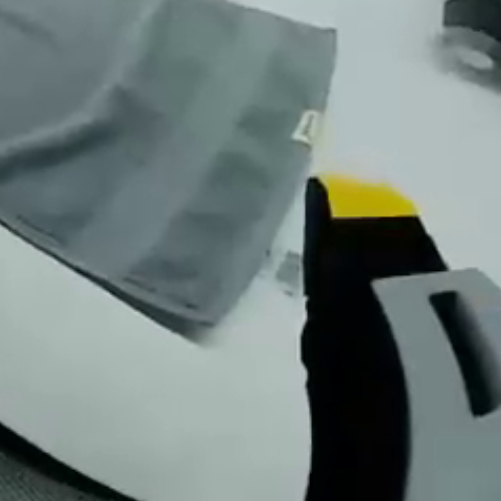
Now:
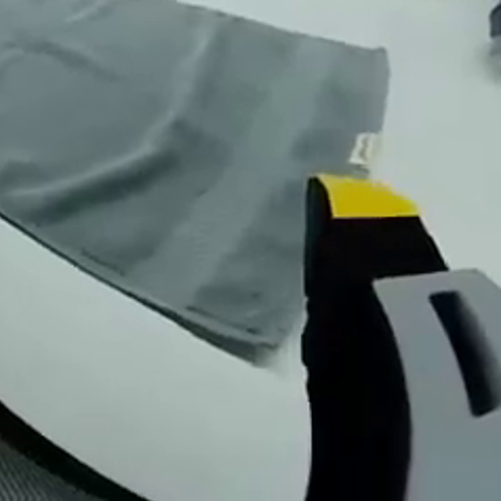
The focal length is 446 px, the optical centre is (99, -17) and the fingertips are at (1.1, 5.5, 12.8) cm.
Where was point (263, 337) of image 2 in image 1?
[202, 314]
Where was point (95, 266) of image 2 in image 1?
[31, 232]
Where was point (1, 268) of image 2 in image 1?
out of view
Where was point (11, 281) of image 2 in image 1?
out of view
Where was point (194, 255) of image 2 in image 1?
[132, 226]
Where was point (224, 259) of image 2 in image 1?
[163, 232]
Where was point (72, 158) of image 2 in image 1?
[11, 122]
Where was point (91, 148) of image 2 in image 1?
[31, 113]
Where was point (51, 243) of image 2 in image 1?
out of view
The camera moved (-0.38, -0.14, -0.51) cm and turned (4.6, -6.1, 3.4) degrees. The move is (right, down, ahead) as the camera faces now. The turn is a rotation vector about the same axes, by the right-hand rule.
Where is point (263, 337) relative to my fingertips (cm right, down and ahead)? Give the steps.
Match in image 1: (202, 314)
Lens distortion: too large to triangulate
Estimated depth ≈ 16.1 cm
Right of the camera ≈ 8.3 cm
Down from the camera ≈ 18.0 cm
From the fingertips = (right, down, depth) − fingertips = (8.3, 18.0, 16.1) − (1.1, 5.5, 12.8) = (7.2, 12.5, 3.3) cm
If I closed now, would that point be between the fingertips? no
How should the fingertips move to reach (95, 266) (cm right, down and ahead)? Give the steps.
Match in image 1: (31, 232)
Lens distortion: too large to triangulate
Estimated depth ≈ 21.9 cm
Right of the camera ≈ -0.2 cm
Down from the camera ≈ 16.3 cm
From the fingertips = (right, down, depth) − fingertips = (-0.2, 16.3, 21.9) − (1.1, 5.5, 12.8) = (-1.3, 10.8, 9.1) cm
If I closed now, would that point be between the fingertips? no
